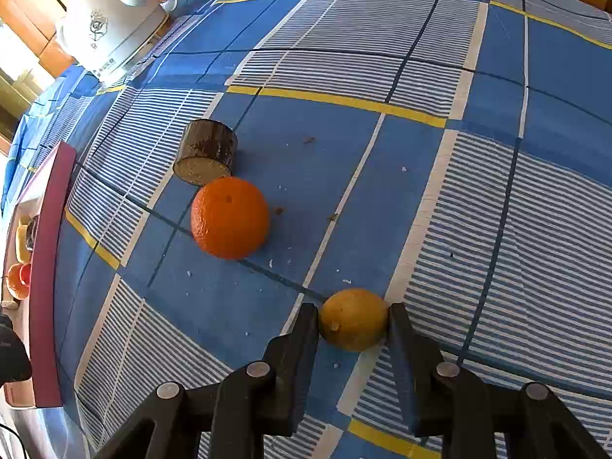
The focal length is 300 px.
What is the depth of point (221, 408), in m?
0.061
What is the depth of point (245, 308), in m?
0.138
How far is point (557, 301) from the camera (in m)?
0.109
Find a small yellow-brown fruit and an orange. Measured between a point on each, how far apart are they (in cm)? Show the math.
Small yellow-brown fruit: pixel (354, 319), depth ≈ 10.8 cm
Orange: pixel (229, 219), depth ≈ 12.3 cm
Difference in the image plane ≈ 6.6 cm
Depth difference = 12.3 − 10.8 = 1.5 cm
Straight-line distance = √(difference in the image plane² + depth difference²) = √(6.6² + 1.5²) = 6.8 cm
